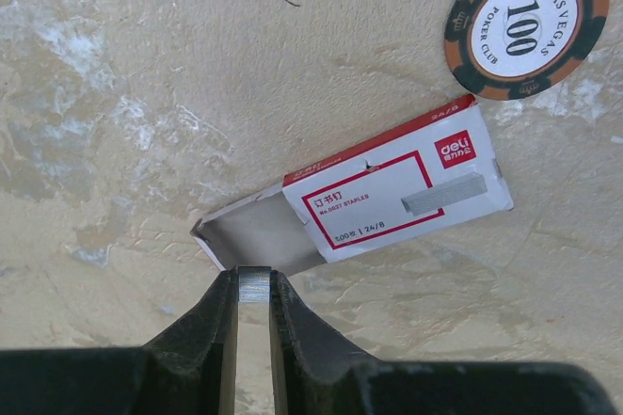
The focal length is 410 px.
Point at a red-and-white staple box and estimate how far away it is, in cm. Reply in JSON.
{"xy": [388, 193], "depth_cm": 14.1}
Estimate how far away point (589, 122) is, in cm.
12.6
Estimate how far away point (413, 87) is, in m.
0.131
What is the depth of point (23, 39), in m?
0.151
